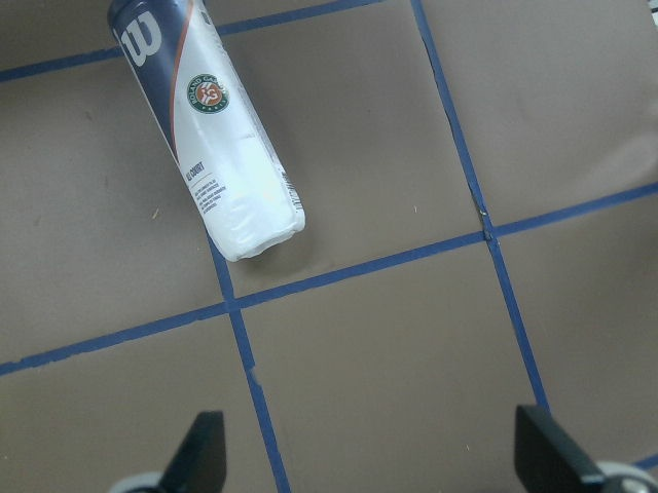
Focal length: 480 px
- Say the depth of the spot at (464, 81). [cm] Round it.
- Roughly 45 centimeters from the viewpoint.
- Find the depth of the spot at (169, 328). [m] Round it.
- About 0.39 meters.
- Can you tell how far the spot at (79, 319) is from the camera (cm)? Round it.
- 39 centimeters.
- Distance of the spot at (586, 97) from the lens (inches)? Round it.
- That's 18 inches.
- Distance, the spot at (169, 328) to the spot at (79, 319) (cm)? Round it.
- It comes to 7 centimeters.
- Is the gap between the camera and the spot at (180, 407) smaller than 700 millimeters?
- yes
